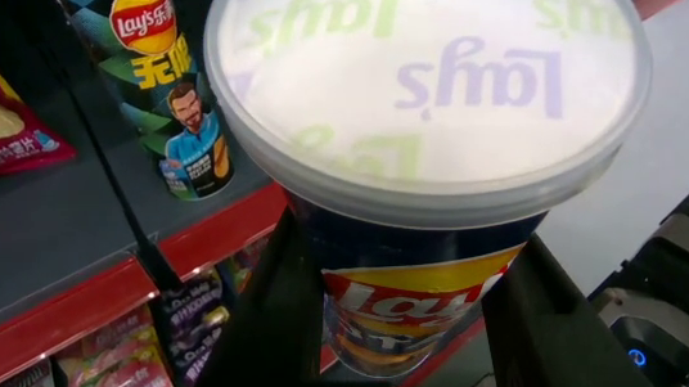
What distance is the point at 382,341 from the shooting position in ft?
0.34

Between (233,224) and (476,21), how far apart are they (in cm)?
32.0

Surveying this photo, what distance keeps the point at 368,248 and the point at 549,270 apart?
42 mm

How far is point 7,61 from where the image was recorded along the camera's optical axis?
1.554 feet

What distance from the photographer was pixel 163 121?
311 millimetres

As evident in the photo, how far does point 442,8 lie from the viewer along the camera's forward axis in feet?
0.21

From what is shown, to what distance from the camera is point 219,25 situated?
6.7cm

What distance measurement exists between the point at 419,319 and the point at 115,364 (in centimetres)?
71.3

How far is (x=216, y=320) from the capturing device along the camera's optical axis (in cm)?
70.7

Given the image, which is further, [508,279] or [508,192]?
[508,279]

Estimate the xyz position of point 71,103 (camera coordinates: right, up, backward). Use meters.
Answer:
(-0.302, 0.100, -0.480)

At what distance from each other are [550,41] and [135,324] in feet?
2.60

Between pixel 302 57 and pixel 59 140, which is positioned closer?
pixel 302 57

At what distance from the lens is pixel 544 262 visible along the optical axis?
8.5 centimetres

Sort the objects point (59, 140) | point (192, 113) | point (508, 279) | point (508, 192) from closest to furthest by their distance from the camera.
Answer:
point (508, 192)
point (508, 279)
point (192, 113)
point (59, 140)

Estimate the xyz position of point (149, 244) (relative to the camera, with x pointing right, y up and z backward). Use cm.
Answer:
(-15.4, -4.1, -34.0)

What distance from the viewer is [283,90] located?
0.197ft

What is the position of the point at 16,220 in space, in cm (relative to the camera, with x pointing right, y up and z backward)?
(-27.8, -2.3, -36.7)

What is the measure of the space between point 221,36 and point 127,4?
0.764 ft

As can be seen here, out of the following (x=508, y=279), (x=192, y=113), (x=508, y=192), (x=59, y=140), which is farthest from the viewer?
(x=59, y=140)

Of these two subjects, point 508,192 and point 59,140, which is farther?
point 59,140

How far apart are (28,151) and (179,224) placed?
178mm

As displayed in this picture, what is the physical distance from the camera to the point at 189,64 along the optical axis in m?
0.30
